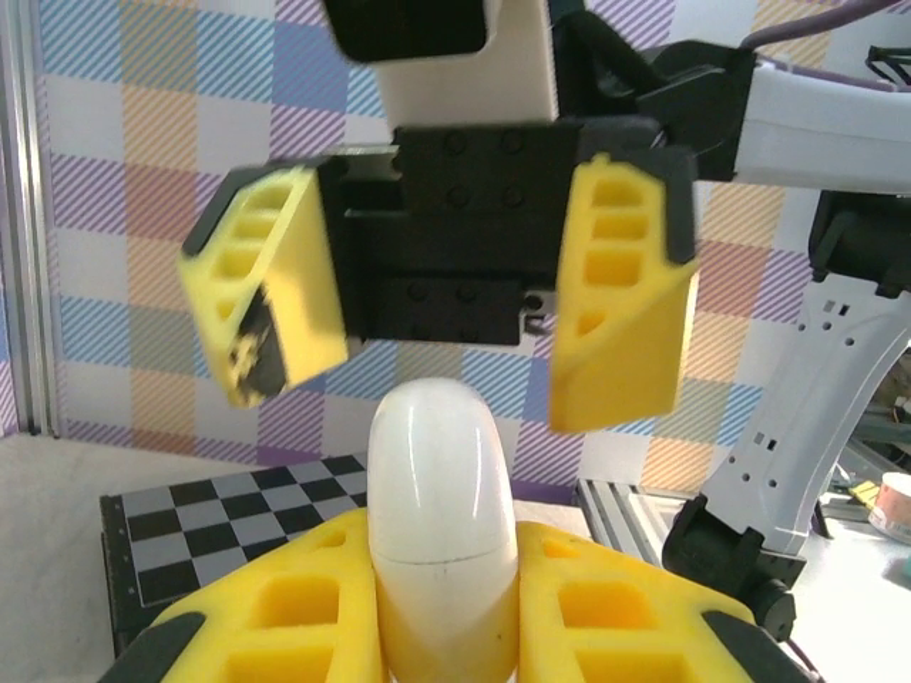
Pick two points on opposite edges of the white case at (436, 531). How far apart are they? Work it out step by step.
Real size ≈ 1.9 cm
Edge pixels: (369, 535), (514, 528)
Size in the image = √((514 − 369)² + (535 − 528)²) = 145 px
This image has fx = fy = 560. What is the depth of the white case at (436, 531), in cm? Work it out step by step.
Depth = focal length × real size / size in the image = 560 × 1.9 / 145 = 7.3 cm
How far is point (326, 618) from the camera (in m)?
0.069
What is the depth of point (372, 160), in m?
0.170
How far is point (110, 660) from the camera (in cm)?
40.3
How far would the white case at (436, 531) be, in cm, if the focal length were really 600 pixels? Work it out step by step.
Depth = focal length × real size / size in the image = 600 × 1.9 / 145 = 7.9 cm
